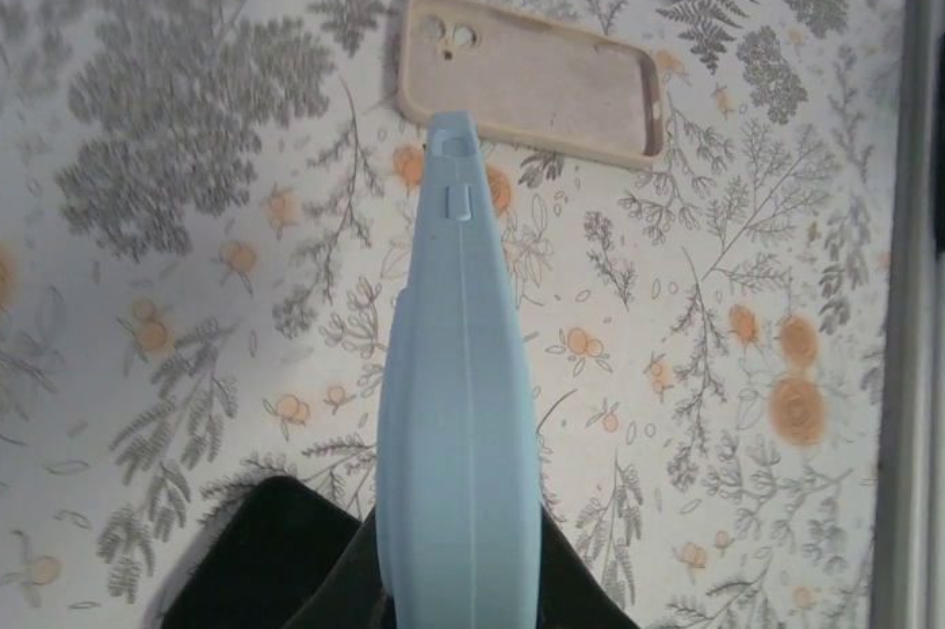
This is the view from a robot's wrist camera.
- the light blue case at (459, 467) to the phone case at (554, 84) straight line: 30 cm
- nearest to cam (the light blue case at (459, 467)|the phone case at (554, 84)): the light blue case
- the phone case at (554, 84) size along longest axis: 15 cm
